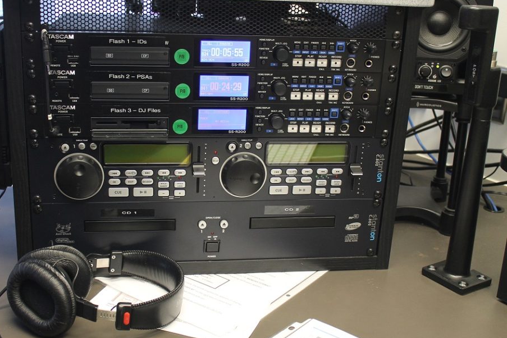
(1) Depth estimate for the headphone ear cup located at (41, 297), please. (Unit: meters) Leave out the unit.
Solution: 1.011
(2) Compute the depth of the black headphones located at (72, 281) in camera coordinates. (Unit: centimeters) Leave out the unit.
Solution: 104.9
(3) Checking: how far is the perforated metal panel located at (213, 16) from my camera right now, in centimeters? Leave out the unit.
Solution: 107.7
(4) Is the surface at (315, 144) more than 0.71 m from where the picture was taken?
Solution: Yes.
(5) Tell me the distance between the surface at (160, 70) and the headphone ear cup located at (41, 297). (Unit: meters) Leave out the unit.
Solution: 0.322
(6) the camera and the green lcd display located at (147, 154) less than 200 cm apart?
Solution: Yes.
